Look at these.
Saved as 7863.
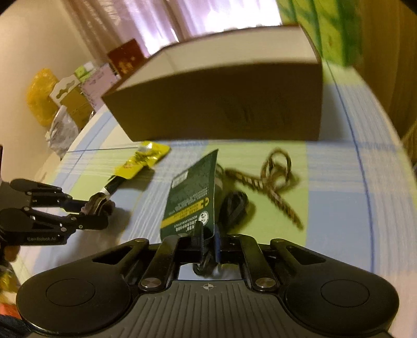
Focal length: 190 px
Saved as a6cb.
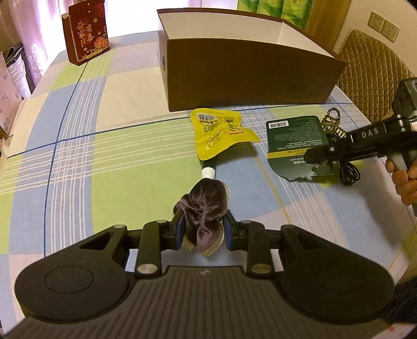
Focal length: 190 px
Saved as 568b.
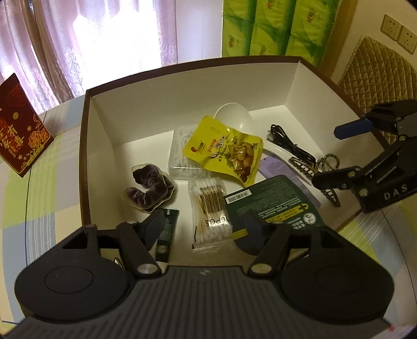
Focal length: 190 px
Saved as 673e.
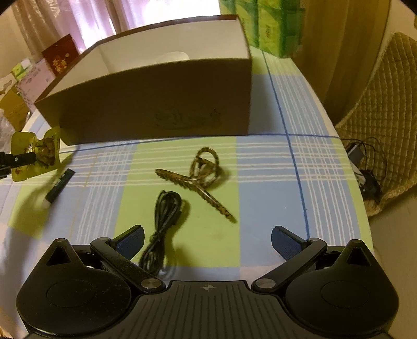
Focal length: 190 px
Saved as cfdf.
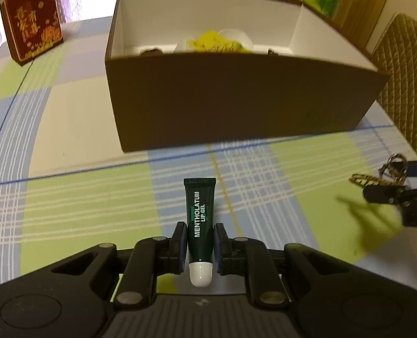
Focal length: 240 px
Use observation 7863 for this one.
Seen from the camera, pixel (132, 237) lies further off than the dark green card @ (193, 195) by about 5 centimeters.
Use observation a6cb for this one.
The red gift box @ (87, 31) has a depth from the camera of 32 centimeters.
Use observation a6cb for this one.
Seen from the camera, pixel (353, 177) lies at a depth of 24 centimeters.
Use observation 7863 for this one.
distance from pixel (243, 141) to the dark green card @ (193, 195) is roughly 13 centimeters
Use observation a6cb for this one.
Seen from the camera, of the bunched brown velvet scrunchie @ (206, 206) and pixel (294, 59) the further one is pixel (294, 59).
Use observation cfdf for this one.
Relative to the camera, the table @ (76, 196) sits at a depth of 22 centimeters.
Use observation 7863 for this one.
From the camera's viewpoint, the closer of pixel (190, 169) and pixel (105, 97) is pixel (190, 169).
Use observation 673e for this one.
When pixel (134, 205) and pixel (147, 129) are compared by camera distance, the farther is pixel (147, 129).
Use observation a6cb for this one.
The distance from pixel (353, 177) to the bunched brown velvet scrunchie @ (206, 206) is 25 centimeters.
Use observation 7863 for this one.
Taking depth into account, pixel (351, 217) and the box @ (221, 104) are 21 centimeters apart.
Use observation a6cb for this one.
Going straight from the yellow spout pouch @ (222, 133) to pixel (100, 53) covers 42 centimeters.
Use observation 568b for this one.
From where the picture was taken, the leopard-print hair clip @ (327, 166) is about 26 centimeters away.
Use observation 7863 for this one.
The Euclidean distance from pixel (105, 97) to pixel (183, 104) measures 15 centimeters.
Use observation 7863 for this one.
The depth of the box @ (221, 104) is 23 centimeters.
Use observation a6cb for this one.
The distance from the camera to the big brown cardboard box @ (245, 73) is 26 centimeters.
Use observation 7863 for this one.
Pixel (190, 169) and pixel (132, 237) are 12 centimeters apart.
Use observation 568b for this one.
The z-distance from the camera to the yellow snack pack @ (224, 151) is 25 centimeters.
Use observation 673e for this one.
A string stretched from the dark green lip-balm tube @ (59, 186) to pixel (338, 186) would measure 41 centimeters.
